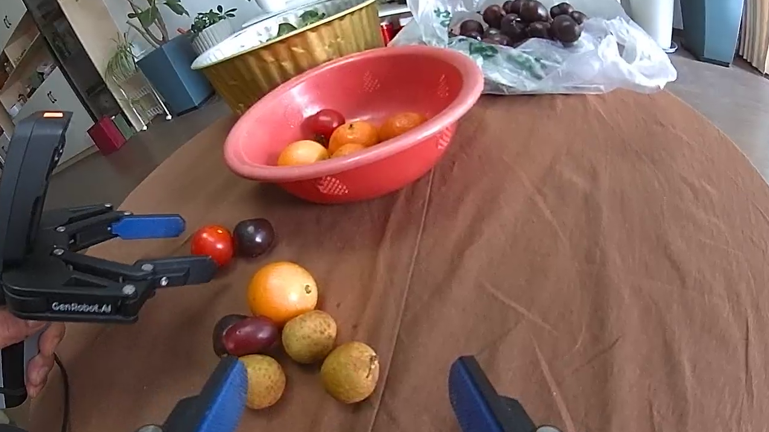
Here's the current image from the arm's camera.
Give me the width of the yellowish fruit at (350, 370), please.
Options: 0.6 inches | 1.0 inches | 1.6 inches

1.0 inches

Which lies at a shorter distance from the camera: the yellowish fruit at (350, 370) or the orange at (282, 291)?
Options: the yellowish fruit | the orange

the yellowish fruit

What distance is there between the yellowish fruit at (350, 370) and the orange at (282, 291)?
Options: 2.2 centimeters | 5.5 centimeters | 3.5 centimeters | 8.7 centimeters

5.5 centimeters

